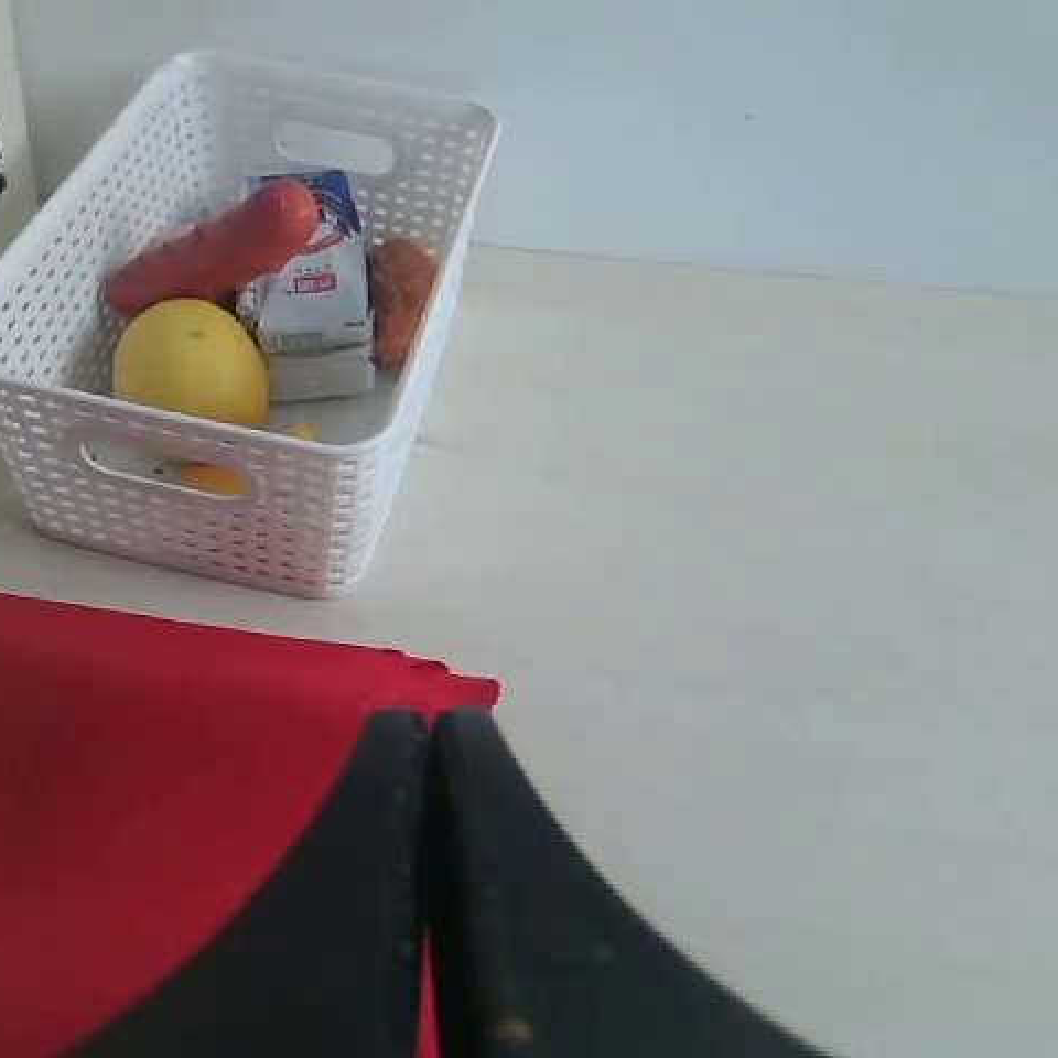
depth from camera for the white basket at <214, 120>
487 mm
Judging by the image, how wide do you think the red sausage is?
26 mm
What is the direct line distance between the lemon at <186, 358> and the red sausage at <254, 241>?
51 mm
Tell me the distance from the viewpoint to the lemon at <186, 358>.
389 mm
